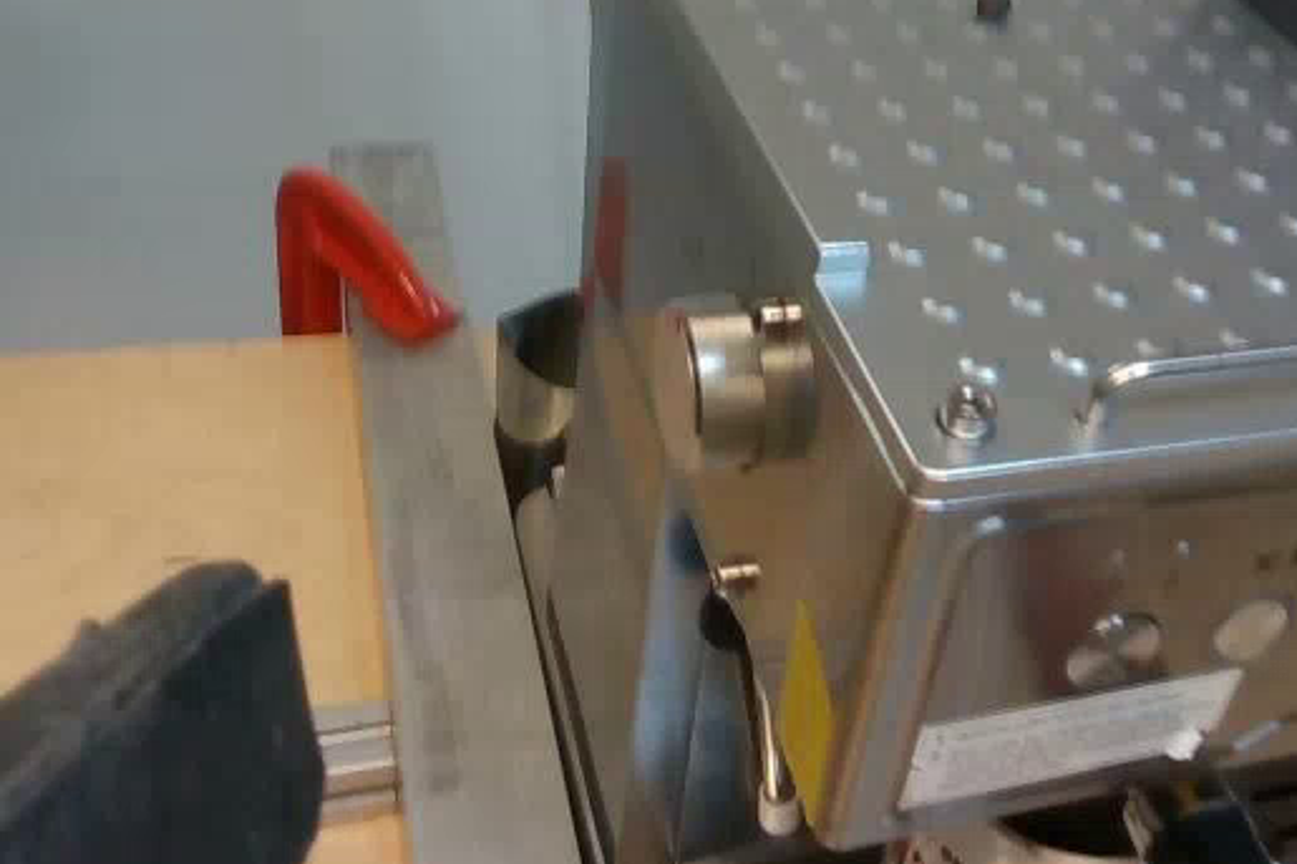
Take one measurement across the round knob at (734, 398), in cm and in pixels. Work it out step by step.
Actual size ~ 3.4 cm
Edges: (734, 301), (734, 464)
Size in the image = 464 - 301 = 163 px
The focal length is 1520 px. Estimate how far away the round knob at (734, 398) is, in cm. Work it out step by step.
Depth = focal length * actual size / size in the image = 1520 * 3.4 / 163 = 31.7 cm
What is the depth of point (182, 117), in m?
1.080
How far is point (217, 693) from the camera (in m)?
0.105
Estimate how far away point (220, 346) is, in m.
0.705
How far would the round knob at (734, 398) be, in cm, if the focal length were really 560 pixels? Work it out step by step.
Depth = focal length * actual size / size in the image = 560 * 3.4 / 163 = 11.7 cm
